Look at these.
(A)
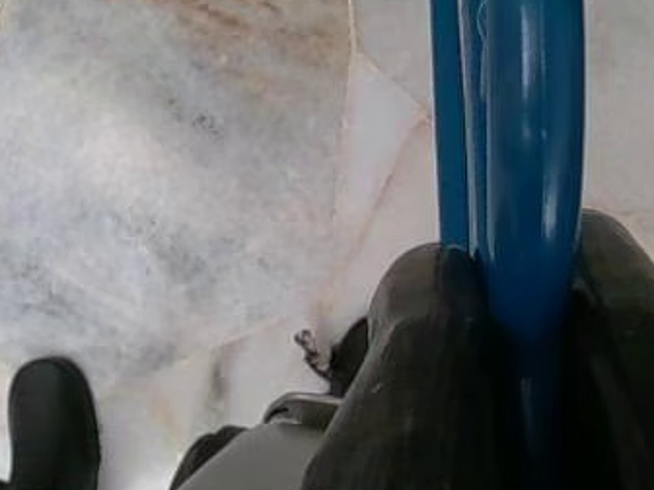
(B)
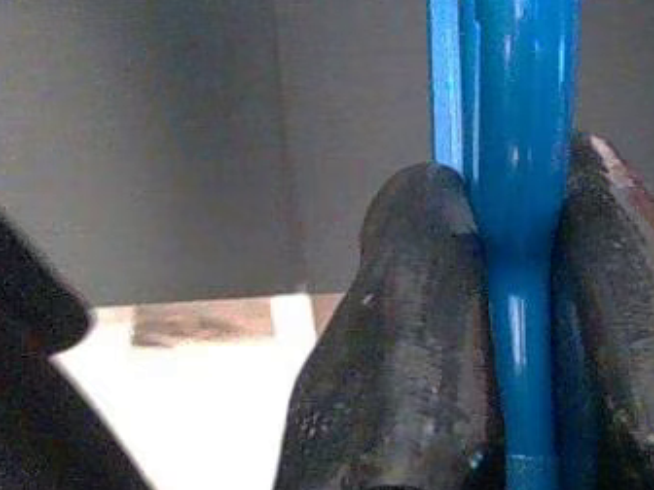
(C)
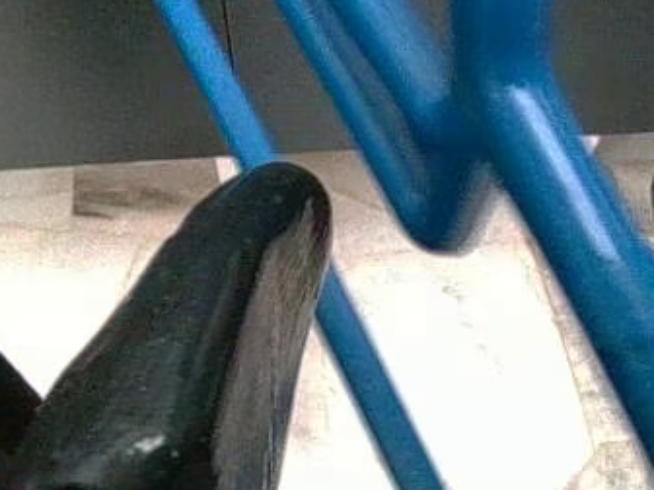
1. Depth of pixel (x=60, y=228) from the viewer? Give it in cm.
98.1 cm
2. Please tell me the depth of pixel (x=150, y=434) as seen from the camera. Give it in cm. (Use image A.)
67.4 cm
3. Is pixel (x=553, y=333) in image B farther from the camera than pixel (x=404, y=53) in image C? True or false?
False
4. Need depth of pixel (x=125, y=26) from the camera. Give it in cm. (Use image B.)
47.5 cm
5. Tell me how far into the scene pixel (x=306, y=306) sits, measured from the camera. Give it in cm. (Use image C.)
9.5 cm
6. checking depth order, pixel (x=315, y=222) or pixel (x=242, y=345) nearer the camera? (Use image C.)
Pixel (x=242, y=345)
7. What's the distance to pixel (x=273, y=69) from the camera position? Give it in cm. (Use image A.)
67.2 cm
